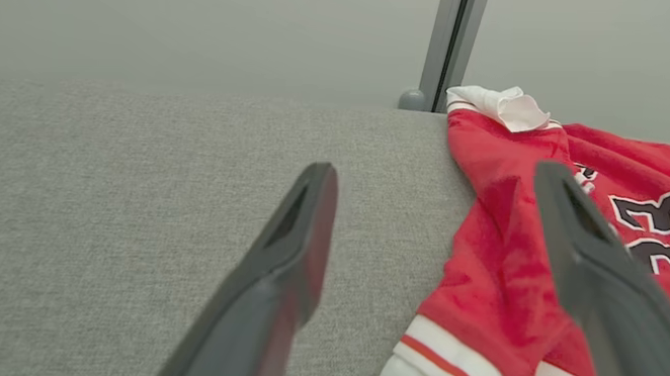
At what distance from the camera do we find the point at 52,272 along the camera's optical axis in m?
0.235

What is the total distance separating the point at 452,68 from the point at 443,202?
0.466 metres

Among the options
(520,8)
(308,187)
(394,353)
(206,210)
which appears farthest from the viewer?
(520,8)

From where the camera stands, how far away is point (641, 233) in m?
0.275

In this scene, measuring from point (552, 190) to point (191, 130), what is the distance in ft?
0.953

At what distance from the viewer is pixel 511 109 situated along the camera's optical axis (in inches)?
14.25

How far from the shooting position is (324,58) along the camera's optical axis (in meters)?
0.704

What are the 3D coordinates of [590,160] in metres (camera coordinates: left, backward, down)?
(-0.193, -0.346, -0.019)

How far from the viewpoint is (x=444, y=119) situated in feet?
1.333

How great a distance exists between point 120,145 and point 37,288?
0.115 meters

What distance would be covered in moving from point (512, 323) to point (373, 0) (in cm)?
56.6

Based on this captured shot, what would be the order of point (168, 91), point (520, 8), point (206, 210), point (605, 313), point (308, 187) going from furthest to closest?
point (520, 8)
point (168, 91)
point (206, 210)
point (308, 187)
point (605, 313)

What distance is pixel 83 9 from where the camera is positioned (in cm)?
66.4

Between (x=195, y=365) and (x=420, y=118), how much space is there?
1.160ft

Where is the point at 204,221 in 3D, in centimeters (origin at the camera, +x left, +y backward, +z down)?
(6.3, -26.9, 1.6)

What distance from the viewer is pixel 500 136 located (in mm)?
351

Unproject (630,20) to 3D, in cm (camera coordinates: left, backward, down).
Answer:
(-44.7, -66.6, -25.6)

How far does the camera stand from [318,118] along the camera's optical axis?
1.249 ft

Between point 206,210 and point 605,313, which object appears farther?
point 206,210

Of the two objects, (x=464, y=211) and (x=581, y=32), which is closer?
(x=464, y=211)

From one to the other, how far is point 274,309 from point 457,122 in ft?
1.034

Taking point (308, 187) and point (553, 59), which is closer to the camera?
point (308, 187)

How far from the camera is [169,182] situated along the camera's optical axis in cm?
29.4
